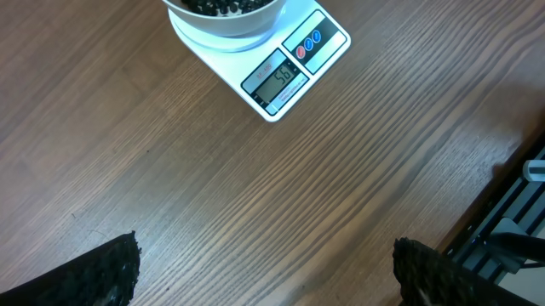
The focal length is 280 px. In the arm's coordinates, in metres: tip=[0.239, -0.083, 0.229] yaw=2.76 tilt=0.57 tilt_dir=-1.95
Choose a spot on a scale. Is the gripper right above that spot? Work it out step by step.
Scale: at (271, 63)
Going straight down, the gripper lands at: (272, 204)
Offset right in the image ≈ -0.003 m
Offset up in the image ≈ 0.167 m
Image right, in the arm's axes = (cos(yaw), sin(yaw)) = (cos(2.76), sin(2.76)) = (-0.928, 0.372)
Image up, in the arm's axes = (-sin(yaw), cos(yaw)) = (-0.372, -0.928)
Move = offset right × image right + offset up × image up = -0.003 × (-0.928, 0.372) + 0.167 × (-0.372, -0.928) = (-0.059, -0.156) m
Goal = tip + move = (0.239, -0.083) + (-0.059, -0.156) = (0.180, -0.239) m
Length of the move = √((-0.059)² + (-0.156)²) = 0.167 m
Lined up (within 0.02 m)? 0.167 ≥ 0.02, so no
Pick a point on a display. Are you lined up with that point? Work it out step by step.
Display: at (278, 80)
Going straight down, the gripper lands at: (272, 204)
Offset right in the image ≈ 0.006 m
Offset up in the image ≈ 0.147 m
Image right, in the arm's axes = (cos(yaw), sin(yaw)) = (cos(2.76), sin(2.76)) = (-0.928, 0.372)
Image up, in the arm's axes = (-sin(yaw), cos(yaw)) = (-0.372, -0.928)
Move = offset right × image right + offset up × image up = 0.006 × (-0.928, 0.372) + 0.147 × (-0.372, -0.928) = (-0.060, -0.134) m
Goal = tip + move = (0.239, -0.083) + (-0.060, -0.134) = (0.179, -0.217) m
Length of the move = √((-0.060)² + (-0.134)²) = 0.147 m
Lined up (within 0.02 m)? 0.147 ≥ 0.02, so no
